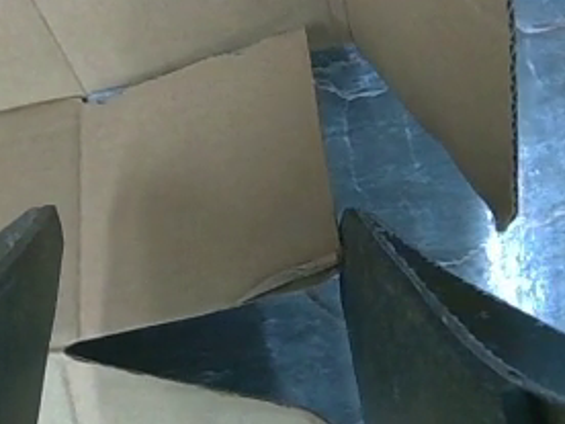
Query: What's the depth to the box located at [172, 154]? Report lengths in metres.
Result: around 0.176 m
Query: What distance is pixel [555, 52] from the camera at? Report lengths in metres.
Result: around 0.172 m
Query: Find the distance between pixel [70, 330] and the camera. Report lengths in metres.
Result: around 0.173 m
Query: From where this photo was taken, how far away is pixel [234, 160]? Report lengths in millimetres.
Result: around 171 mm
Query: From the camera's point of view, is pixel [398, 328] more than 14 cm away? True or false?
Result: false
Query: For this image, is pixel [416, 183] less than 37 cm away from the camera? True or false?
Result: true
